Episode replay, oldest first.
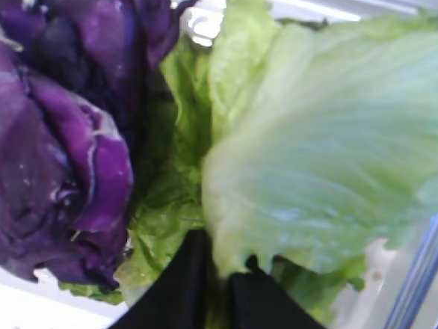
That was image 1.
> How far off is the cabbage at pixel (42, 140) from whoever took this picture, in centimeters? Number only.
9.7
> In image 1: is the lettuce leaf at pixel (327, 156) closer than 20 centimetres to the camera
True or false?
True
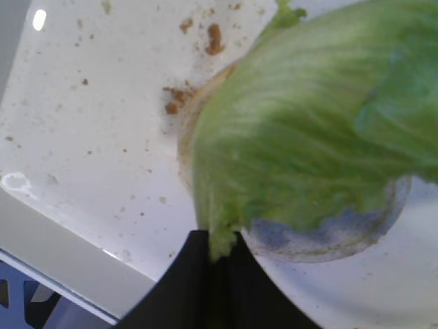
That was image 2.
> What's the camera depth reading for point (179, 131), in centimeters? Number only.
15.1
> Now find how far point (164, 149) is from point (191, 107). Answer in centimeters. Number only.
2.7
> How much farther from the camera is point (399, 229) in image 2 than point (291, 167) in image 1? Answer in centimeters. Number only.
6.8
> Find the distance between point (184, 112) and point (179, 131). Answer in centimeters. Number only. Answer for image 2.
0.9
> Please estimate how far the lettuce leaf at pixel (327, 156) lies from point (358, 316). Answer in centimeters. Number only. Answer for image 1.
9.1
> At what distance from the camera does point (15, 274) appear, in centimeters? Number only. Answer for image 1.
12.8
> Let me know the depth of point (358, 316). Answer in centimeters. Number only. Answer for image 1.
14.8
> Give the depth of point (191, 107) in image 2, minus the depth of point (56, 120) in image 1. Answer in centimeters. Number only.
5.1
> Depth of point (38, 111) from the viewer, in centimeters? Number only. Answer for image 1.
9.6
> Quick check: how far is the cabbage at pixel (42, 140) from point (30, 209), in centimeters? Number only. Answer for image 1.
2.1
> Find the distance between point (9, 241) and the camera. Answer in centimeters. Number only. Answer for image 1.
11.1
